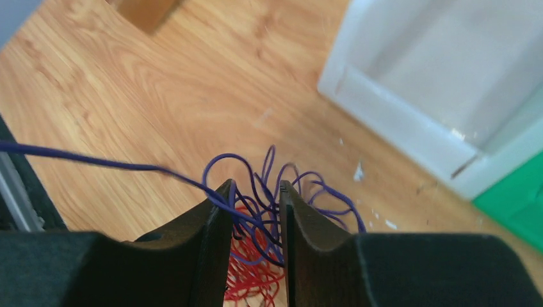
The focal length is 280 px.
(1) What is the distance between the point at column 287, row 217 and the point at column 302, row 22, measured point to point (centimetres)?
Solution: 22 cm.
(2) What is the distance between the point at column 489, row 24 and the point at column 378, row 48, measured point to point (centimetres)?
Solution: 8 cm.
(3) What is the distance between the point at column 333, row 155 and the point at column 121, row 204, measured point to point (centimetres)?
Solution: 20 cm.
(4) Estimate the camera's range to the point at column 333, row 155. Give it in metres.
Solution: 0.22 m.
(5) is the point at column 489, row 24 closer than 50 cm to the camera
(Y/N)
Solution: Y.
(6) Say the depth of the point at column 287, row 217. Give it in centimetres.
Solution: 9 cm.
